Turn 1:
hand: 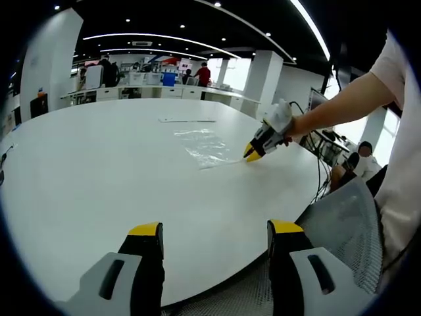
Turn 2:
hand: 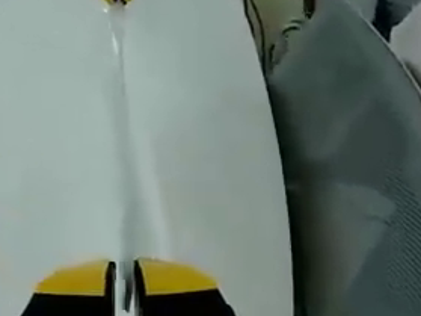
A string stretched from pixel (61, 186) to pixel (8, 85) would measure 23.8 centimetres.
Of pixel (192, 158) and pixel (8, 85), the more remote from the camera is pixel (8, 85).
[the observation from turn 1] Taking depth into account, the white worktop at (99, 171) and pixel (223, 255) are 30.5 centimetres apart.
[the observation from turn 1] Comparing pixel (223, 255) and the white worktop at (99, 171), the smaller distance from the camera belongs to pixel (223, 255).
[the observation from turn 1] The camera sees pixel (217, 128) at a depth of 63.3 centimetres.
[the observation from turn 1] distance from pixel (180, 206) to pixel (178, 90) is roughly 248.8 centimetres
